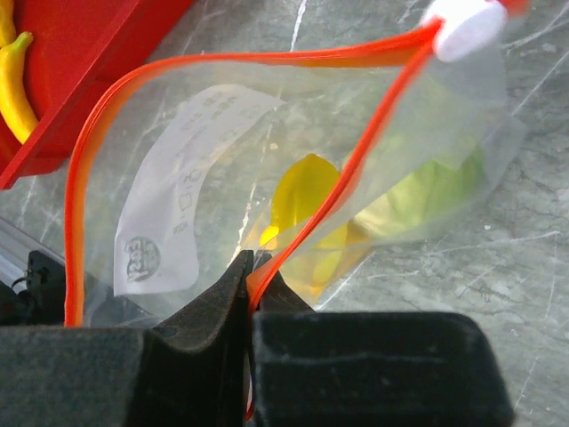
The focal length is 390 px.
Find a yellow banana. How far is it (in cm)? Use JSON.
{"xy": [15, 108], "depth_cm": 51.0}
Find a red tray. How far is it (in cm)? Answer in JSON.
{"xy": [117, 21], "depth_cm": 34.9}
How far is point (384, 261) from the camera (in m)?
0.348
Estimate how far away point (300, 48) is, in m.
0.355
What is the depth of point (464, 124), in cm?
30.4
